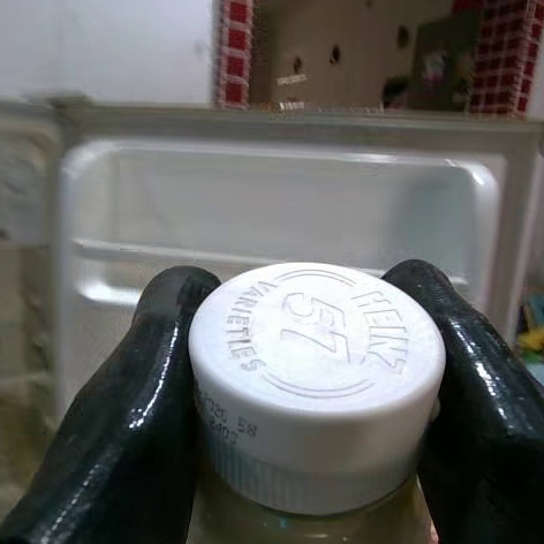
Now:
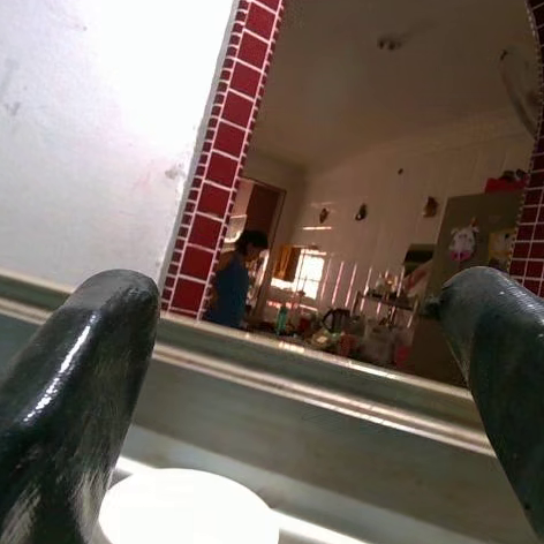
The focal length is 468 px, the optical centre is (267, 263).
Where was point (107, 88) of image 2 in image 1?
out of view
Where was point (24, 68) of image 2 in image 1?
out of view
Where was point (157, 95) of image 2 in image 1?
out of view
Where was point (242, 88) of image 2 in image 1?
out of view
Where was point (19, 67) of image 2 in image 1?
out of view
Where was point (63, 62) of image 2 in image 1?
out of view
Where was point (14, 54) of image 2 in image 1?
out of view
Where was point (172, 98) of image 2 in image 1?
out of view
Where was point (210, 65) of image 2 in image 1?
out of view
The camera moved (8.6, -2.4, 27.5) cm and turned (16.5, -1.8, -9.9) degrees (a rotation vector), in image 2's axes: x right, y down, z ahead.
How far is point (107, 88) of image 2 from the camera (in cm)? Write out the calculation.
Match in image 1: out of view, so can't triangulate
Estimated depth ≈ 79.2 cm
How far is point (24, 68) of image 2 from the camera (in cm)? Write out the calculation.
Match in image 1: out of view, so can't triangulate
Estimated depth ≈ 76.5 cm
